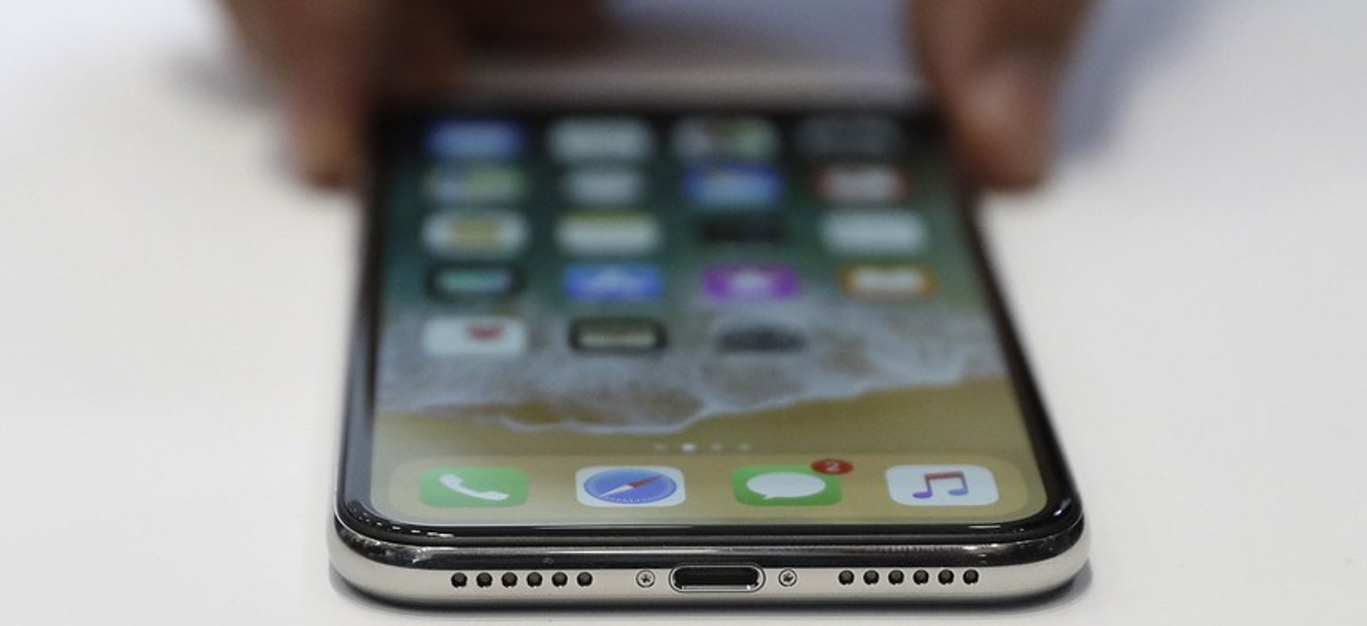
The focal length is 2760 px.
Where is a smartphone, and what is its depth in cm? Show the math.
Position in the image: (685, 364)
Endpoints: (361, 326), (1041, 409)
Apparent size = √((1041 - 361)² + (409 - 326)²) = 685 px
Physical size ≈ 7.1 cm
Distance from the camera = focal length · physical size / apparent size = 2760 · 7.1 / 685 = 28.6 cm
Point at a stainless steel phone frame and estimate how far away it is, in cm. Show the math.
Position in the image: (666, 550)
Endpoints: (336, 506), (1086, 544)
Apparent size = √((1086 - 336)² + (544 - 506)²) = 751 px
Physical size ≈ 7.1 cm
Distance from the camera = focal length · physical size / apparent size = 2760 · 7.1 / 751 = 26.1 cm
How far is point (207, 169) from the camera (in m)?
0.334
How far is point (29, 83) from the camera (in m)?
0.350
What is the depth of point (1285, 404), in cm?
29.4
